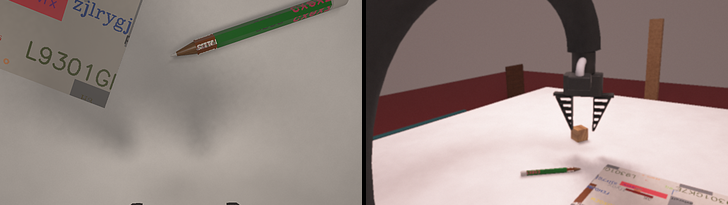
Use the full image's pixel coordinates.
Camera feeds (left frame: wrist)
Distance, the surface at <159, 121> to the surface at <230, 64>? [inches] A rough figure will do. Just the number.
2
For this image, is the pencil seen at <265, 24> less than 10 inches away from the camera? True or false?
true
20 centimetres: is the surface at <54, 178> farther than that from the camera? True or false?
false
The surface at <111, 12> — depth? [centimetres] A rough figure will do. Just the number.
14
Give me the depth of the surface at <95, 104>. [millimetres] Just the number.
149
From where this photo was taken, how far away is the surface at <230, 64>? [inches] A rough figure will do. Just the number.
6
